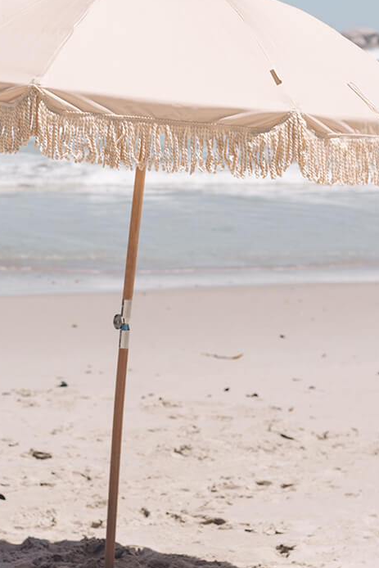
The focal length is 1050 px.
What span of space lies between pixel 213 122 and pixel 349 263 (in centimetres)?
929

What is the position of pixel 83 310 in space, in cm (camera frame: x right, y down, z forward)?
(-93, 23, 916)

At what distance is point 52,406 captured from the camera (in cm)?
660

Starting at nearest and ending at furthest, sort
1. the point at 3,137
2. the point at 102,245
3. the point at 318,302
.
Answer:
the point at 3,137 < the point at 318,302 < the point at 102,245

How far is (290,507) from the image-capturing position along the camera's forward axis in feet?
17.4

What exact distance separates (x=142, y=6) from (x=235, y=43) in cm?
34

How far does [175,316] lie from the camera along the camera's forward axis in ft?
29.9

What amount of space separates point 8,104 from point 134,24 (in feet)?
1.86

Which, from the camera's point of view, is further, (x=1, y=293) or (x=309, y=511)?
(x=1, y=293)

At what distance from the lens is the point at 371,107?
3.48m

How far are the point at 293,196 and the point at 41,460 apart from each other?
39.5 ft

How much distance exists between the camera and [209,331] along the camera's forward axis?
8.68m

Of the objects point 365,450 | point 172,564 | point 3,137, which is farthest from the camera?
point 365,450

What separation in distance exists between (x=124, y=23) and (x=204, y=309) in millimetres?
6164

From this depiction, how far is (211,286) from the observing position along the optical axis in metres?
10.5

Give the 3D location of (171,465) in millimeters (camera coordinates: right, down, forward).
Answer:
(-101, 994, 5782)

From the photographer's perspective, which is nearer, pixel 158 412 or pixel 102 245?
pixel 158 412

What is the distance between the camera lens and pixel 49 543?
4.75m

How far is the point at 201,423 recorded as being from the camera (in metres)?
6.43

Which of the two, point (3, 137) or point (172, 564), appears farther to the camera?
point (172, 564)

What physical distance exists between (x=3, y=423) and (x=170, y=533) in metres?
1.67

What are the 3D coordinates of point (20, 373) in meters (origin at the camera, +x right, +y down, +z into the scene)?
(-1.19, 0.63, 7.31)

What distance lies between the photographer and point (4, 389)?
272 inches
